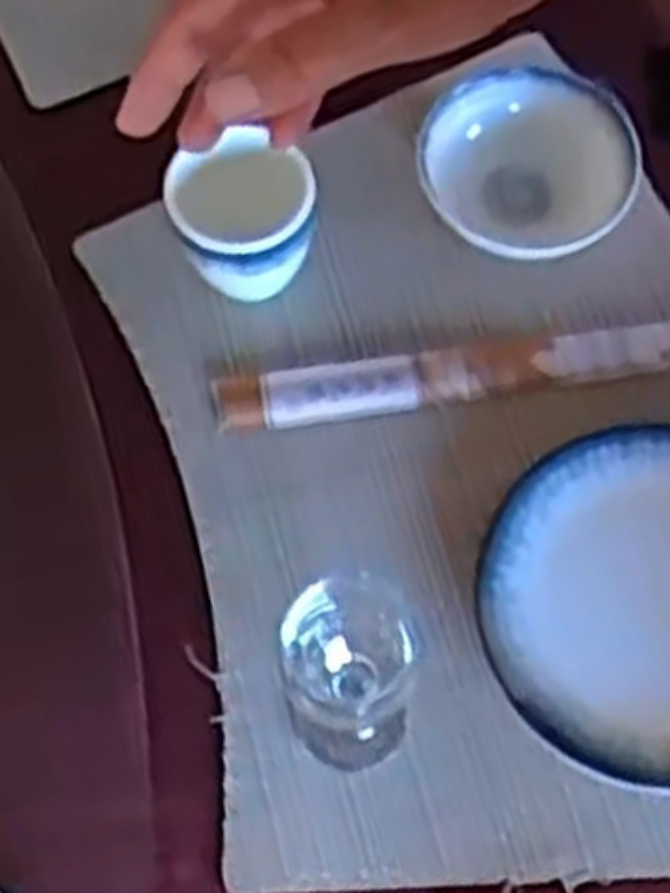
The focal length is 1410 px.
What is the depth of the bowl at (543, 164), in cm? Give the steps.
Opposite edges: (416, 162), (642, 162)
Physical size ≈ 12.2 cm
Size in the image = 642 - 416 = 226 px
Depth = focal length * physical size / size in the image = 1410 * 12.2 / 226 = 76.1 cm
